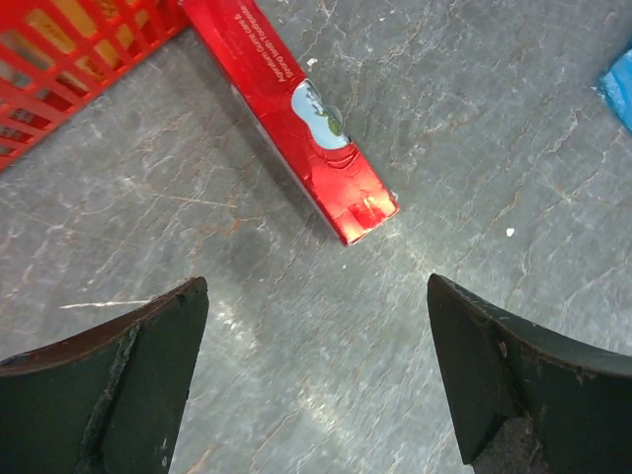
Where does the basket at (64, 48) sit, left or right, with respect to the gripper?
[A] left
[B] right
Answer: [A] left
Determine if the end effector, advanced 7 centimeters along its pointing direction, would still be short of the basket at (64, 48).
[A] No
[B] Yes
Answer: [B] Yes
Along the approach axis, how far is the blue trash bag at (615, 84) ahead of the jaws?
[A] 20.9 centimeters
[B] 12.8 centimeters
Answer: [A] 20.9 centimeters
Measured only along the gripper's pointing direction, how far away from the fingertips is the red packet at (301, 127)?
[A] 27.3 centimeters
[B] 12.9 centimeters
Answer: [B] 12.9 centimeters
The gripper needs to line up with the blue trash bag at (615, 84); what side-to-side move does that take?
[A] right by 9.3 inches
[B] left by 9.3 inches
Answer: [A] right by 9.3 inches
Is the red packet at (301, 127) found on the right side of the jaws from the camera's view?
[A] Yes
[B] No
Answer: [B] No
